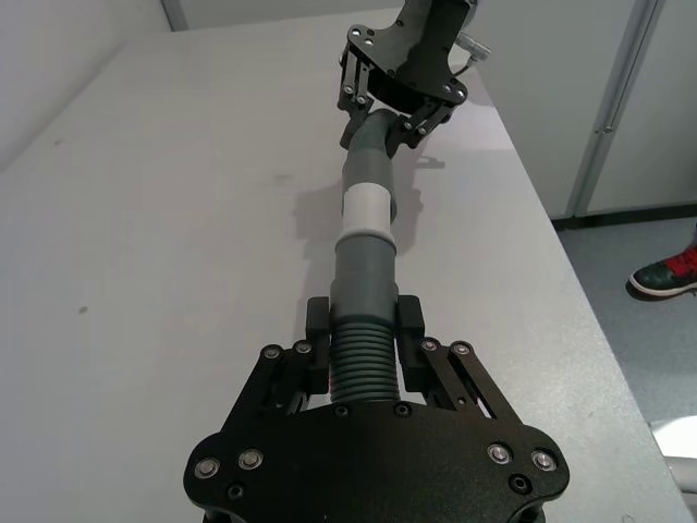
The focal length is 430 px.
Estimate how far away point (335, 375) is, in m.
0.155
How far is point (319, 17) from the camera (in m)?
0.659
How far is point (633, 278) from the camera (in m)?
1.113
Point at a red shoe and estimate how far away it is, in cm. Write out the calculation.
Position in the image: (667, 278)
Endpoints: (661, 261), (676, 295)
Span in pixels = √((676 - 661)² + (295 - 261)²) = 37 px
Physical span ≈ 9.1 cm
Distance from the camera = focal length × physical span / span in pixels = 430 × 9.1 / 37 = 105.8 cm
